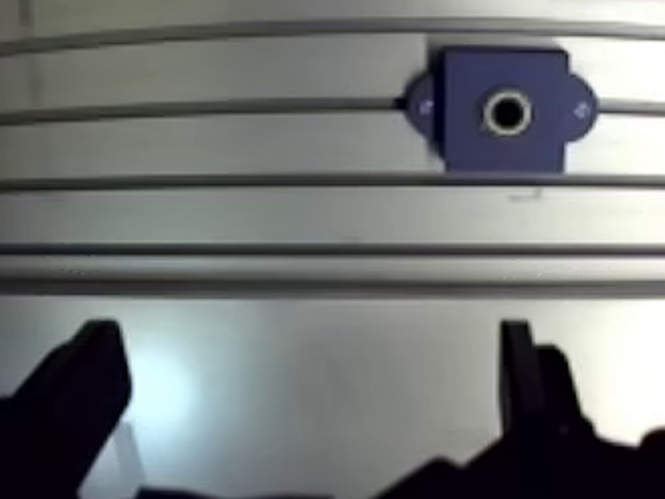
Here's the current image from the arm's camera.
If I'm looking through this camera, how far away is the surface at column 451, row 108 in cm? 45.4 cm
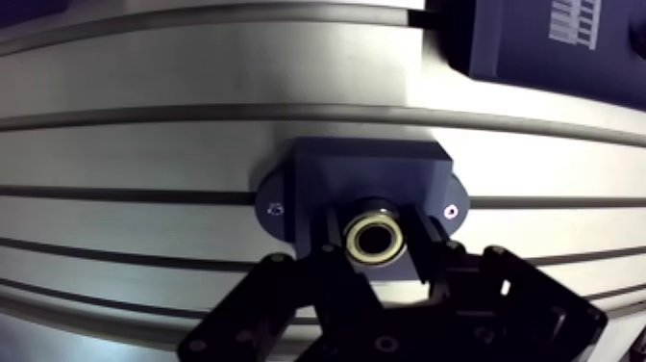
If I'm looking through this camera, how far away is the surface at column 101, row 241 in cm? 22.1 cm
